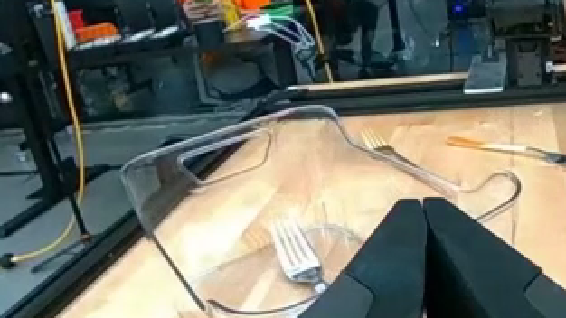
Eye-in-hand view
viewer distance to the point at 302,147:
710 mm
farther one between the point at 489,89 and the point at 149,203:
the point at 489,89
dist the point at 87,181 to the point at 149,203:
2892 mm
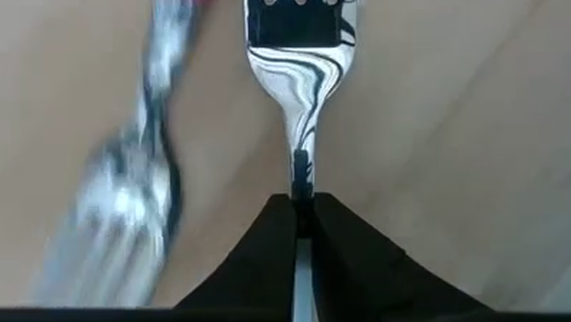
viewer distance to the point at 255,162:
118 mm
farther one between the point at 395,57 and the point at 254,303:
the point at 395,57
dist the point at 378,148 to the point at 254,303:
69 mm
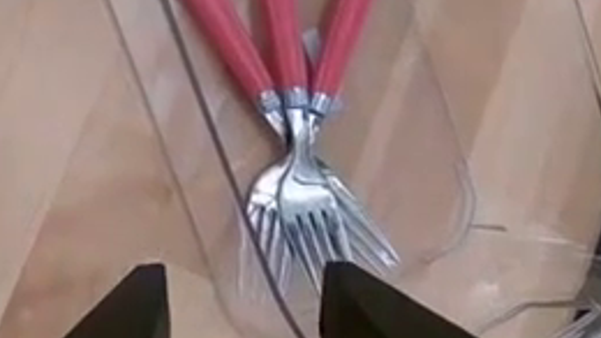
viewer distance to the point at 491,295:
411 mm
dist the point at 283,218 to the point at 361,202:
48 mm
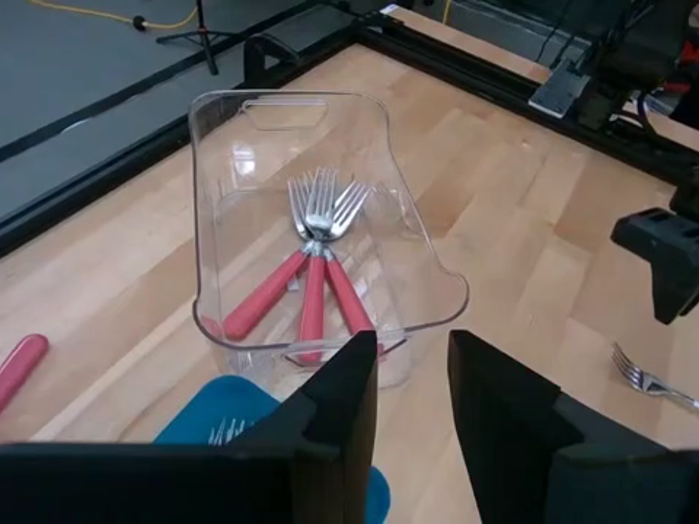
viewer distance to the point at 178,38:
2349 mm
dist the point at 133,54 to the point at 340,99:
2189 mm
